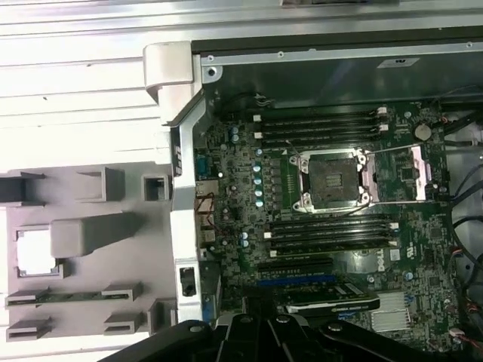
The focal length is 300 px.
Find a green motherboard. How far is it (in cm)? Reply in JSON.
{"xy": [322, 201], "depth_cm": 35.6}
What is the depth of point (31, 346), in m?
0.364
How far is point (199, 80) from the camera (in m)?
0.213
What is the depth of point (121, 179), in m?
0.364
